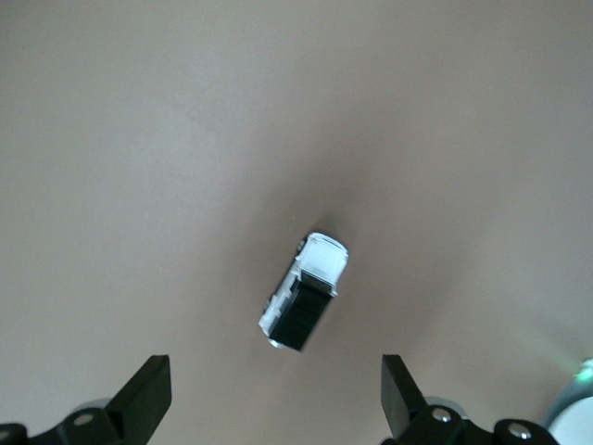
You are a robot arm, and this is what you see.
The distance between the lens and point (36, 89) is 34 cm.
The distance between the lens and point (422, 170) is 42 cm.
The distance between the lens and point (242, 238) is 40 cm.
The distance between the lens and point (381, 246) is 43 cm.
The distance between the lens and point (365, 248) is 42 cm.
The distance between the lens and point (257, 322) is 42 cm.
